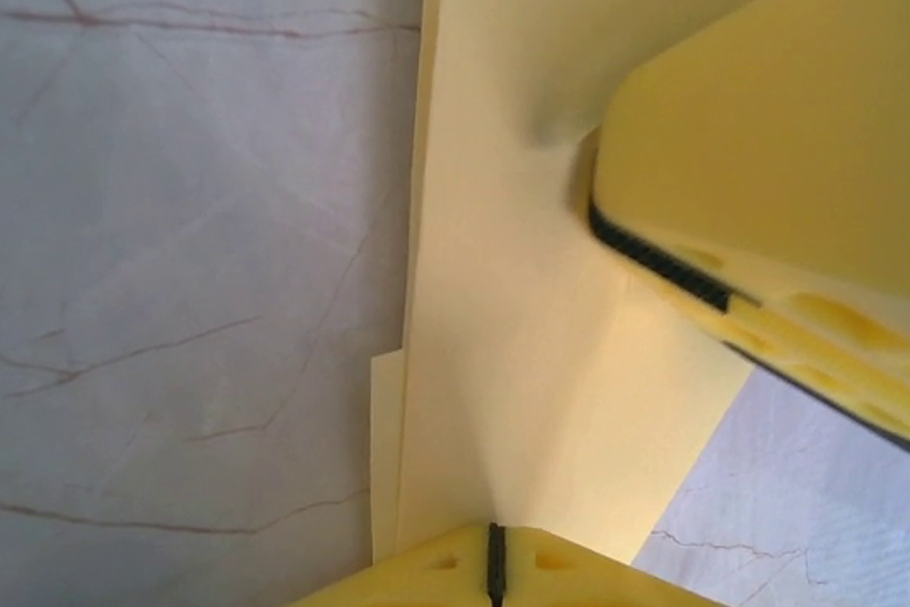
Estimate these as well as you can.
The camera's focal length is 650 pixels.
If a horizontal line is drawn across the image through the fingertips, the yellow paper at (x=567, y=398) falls above it.
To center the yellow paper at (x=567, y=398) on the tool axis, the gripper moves 1.1 centimetres to the right and 2.0 centimetres up.
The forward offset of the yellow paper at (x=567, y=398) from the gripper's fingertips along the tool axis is 1.3 centimetres.
